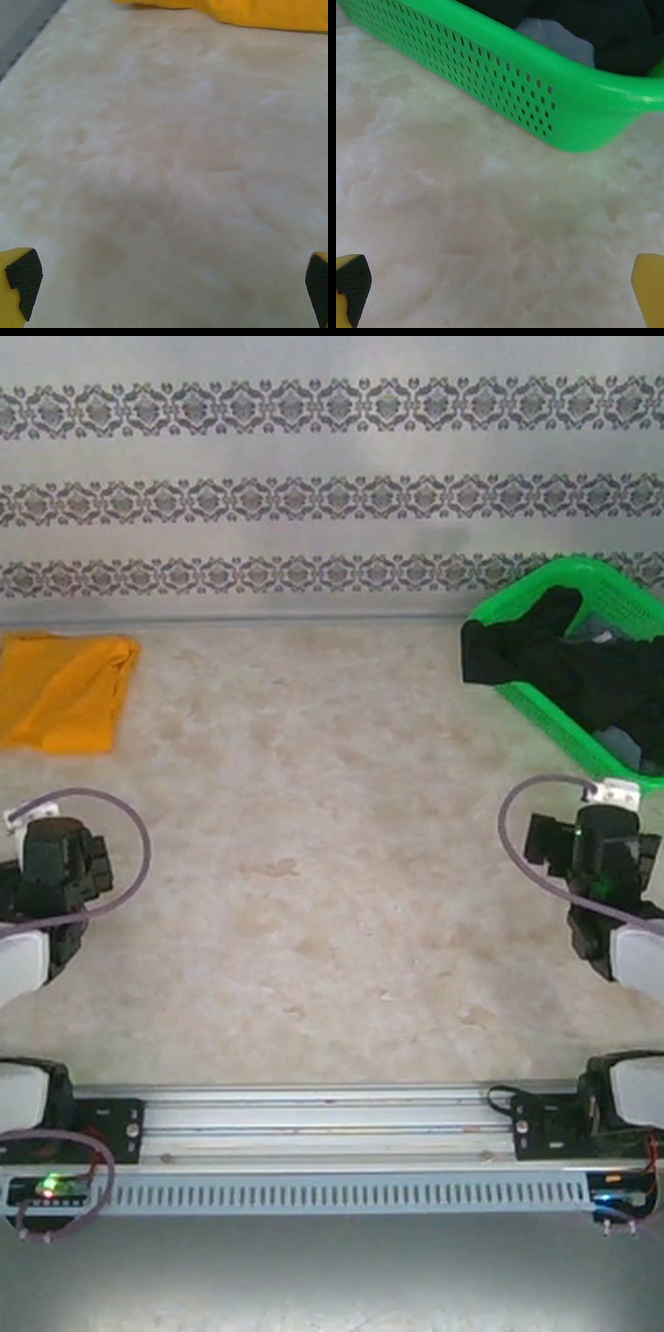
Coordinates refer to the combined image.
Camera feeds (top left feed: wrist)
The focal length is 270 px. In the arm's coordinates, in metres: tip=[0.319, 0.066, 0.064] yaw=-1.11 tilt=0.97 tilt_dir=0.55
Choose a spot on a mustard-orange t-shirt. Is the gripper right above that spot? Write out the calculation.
Mustard-orange t-shirt: at (277, 12)
Going straight down, the gripper lands at: (185, 281)
Gap right in the image ≈ 0.074 m
Gap up in the image ≈ 0.176 m
Image right, in the arm's axes = (cos(yaw), sin(yaw)) = (cos(-1.11), sin(-1.11)) = (0.445, -0.896)
Image up, in the arm's axes = (-sin(yaw), cos(yaw)) = (0.896, 0.445)
Move = gap right × image right + gap up × image up = 0.074 × (0.445, -0.896) + 0.176 × (0.896, 0.445) = (0.191, 0.012) m
Goal = tip + move = (0.319, 0.066) + (0.191, 0.012) = (0.510, 0.078) m
Distance to move = √(0.191² + 0.012²) = 0.191 m
Lined up (within 0.02 m)? 0.191 ≥ 0.02, so no
